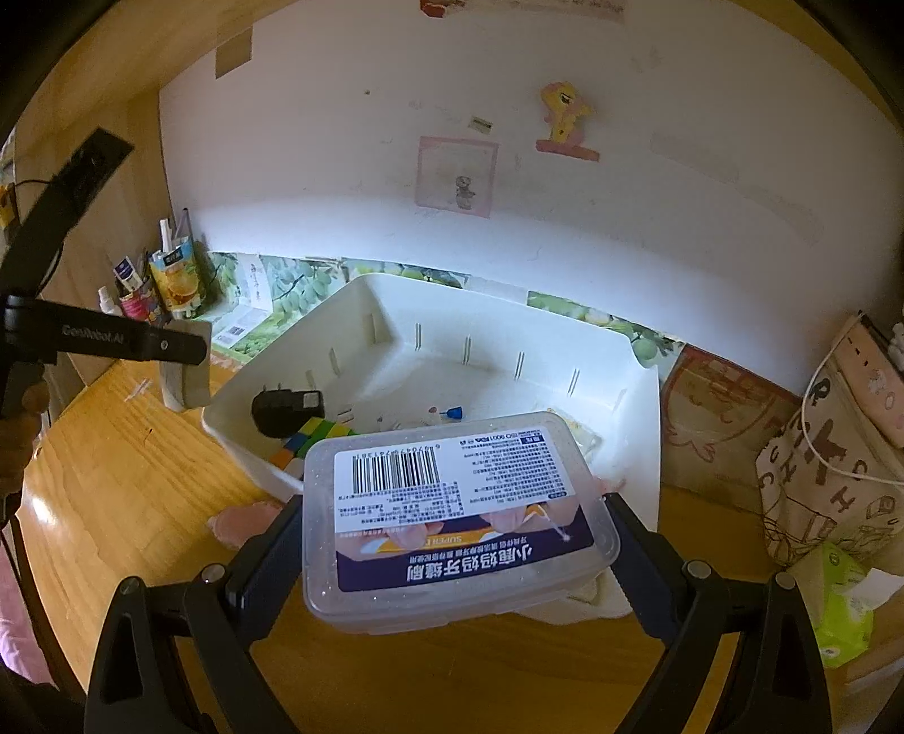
**Question:** Any idea how far the translucent plastic box at (431, 526) is from the barcode label at (394, 470), in millimeters? Format: JSON
**Answer:** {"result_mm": 21}

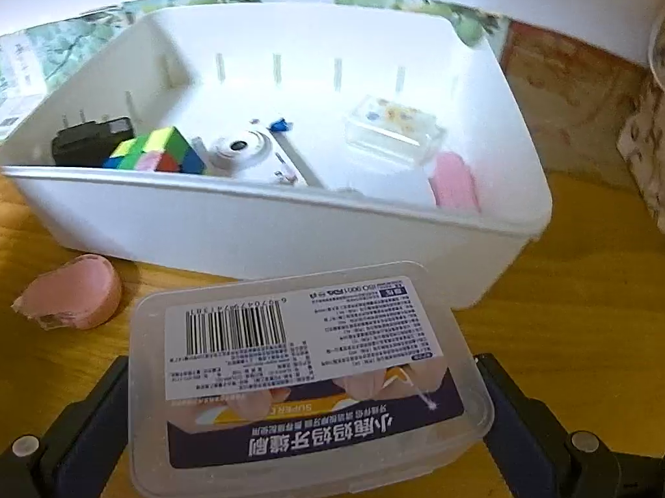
**Question:** Any idea how far the translucent plastic box at (273, 392) is from the barcode label at (237, 327), in millimeters? Format: JSON
**Answer:** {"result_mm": 20}

